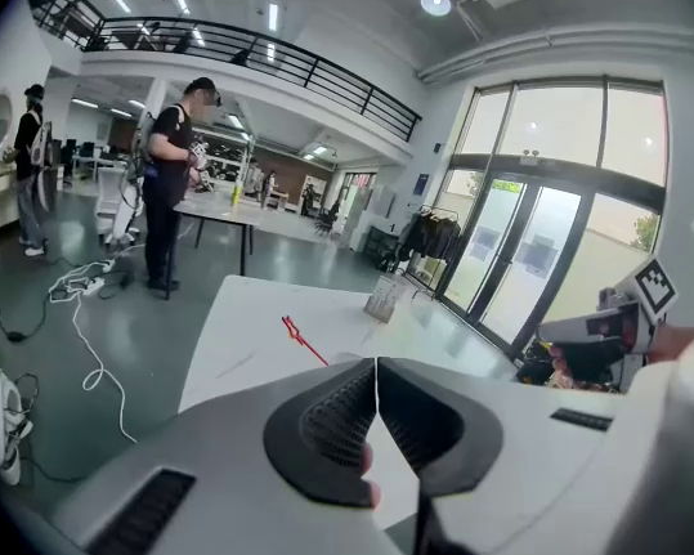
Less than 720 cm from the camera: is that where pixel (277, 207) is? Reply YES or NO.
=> YES.
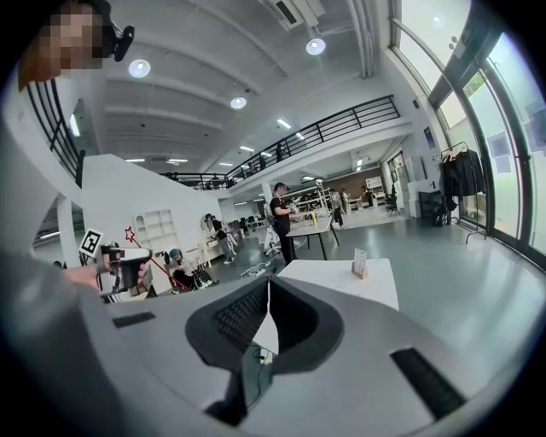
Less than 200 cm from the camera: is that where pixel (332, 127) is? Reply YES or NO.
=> NO.
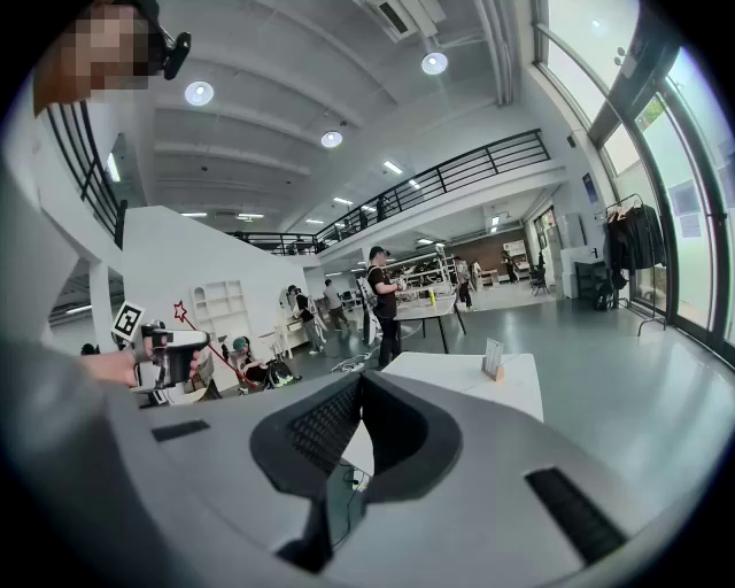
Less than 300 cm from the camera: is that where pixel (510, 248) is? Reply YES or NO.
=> NO.
